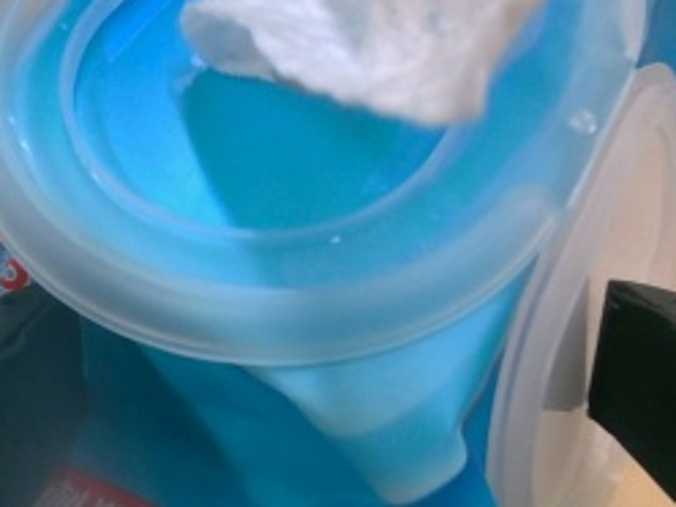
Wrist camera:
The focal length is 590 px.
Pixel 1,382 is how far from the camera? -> Around 2.5 inches
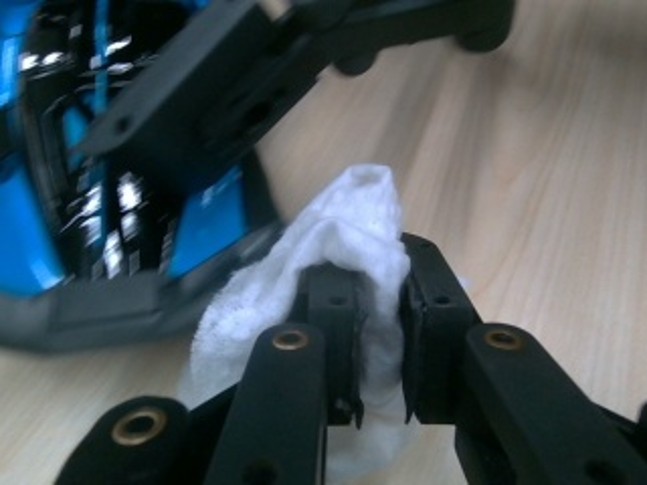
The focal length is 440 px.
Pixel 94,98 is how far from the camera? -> Around 3.8 inches
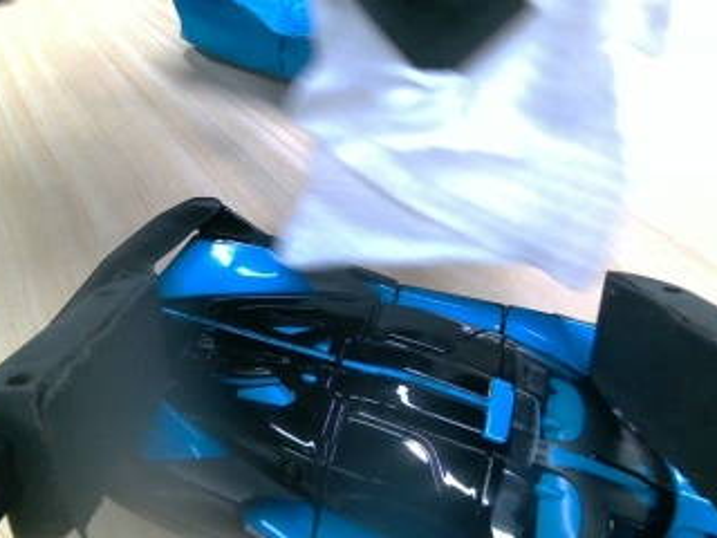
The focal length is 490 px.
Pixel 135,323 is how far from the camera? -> Around 2.8 inches
